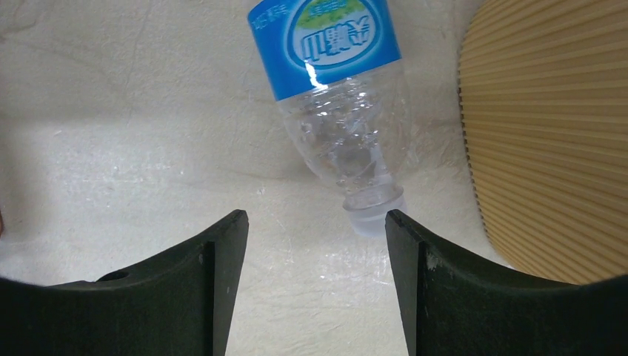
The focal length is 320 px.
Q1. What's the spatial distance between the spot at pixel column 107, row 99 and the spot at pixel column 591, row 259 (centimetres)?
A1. 24.3 cm.

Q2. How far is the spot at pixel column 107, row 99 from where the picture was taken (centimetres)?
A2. 17.5 cm.

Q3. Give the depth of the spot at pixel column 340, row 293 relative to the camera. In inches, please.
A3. 8.5 in.

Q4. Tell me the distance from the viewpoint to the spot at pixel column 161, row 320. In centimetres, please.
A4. 6.9 cm.

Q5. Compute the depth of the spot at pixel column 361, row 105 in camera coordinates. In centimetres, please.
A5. 13.2 cm.

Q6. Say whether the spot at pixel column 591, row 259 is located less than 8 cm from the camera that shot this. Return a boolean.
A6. False

